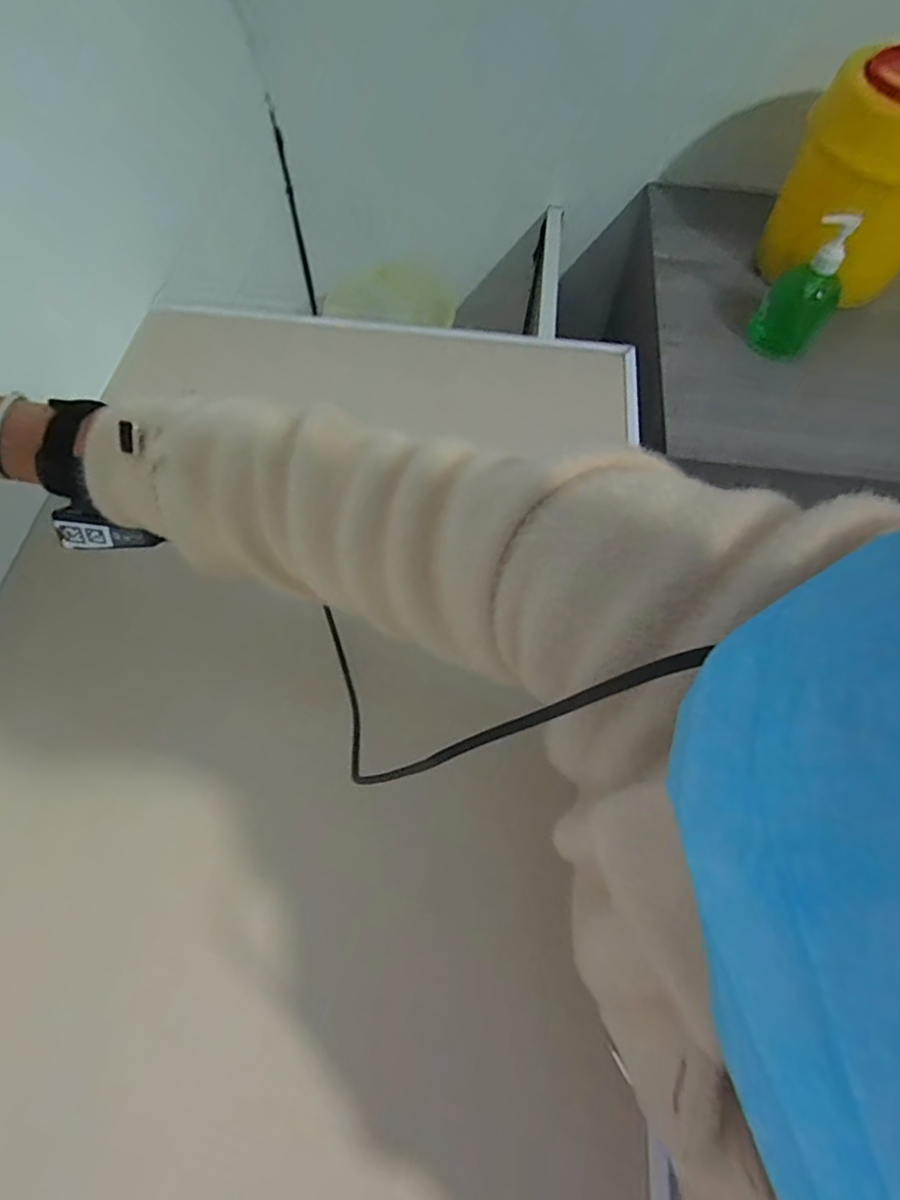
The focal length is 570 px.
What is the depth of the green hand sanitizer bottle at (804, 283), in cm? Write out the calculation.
Edges: (861, 218), (759, 354)
Actual size ≈ 20.5 cm
Size in pixels = sqrt((861 - 759)^2 + (354 - 218)^2) = 170 px
Depth = focal length * actual size / size in pixels = 570 * 20.5 / 170 = 68.7 cm
